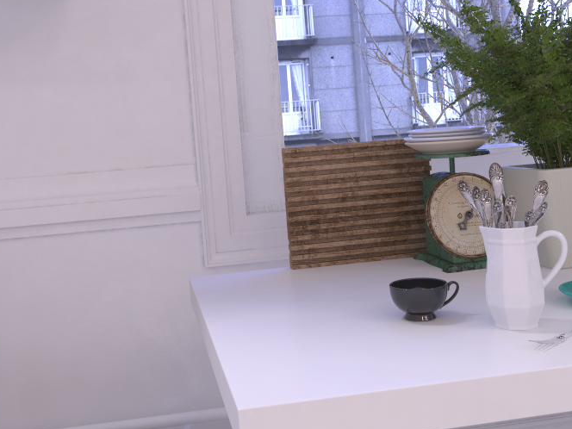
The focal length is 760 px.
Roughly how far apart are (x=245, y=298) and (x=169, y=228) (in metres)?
0.53

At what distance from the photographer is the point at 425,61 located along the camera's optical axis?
5.30 metres

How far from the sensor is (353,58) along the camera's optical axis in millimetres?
5206

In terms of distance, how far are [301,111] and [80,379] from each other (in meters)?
3.63

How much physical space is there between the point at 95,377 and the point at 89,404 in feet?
0.20

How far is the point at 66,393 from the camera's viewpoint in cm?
174

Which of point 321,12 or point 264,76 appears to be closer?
point 264,76

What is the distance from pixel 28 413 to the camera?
5.68ft

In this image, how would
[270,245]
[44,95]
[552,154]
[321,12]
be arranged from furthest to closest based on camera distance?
[321,12] > [270,245] > [44,95] > [552,154]

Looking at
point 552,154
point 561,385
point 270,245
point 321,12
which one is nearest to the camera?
point 561,385

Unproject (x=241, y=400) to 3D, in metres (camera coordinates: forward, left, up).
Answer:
(0.80, 0.05, -0.19)

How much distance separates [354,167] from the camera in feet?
4.93

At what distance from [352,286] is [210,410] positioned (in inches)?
24.4

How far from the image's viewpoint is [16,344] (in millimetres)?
1710

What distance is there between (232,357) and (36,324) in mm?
917

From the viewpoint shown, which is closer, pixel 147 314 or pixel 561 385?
pixel 561 385

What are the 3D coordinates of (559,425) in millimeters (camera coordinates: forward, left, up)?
(1976, -687, -530)

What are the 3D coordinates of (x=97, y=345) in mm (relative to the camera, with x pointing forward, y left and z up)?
(1745, 428, -298)

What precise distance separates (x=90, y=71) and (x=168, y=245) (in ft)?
1.41

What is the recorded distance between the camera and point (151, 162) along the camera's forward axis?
1727 millimetres

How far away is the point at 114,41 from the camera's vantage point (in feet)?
5.53

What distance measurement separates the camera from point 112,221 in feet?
5.61

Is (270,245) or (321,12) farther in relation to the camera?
(321,12)
